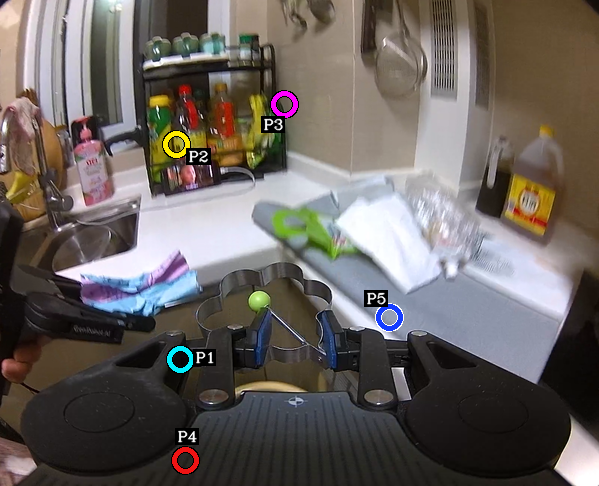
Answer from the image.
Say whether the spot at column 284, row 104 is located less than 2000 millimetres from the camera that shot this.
yes
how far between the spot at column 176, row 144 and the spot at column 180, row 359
Estimated: 741 millimetres.
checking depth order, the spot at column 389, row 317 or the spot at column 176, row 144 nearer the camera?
The spot at column 389, row 317 is closer to the camera.
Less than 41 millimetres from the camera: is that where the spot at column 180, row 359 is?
no
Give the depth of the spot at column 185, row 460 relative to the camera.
Its depth is about 36 millimetres.
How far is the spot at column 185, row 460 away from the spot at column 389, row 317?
Estimated: 277 millimetres.
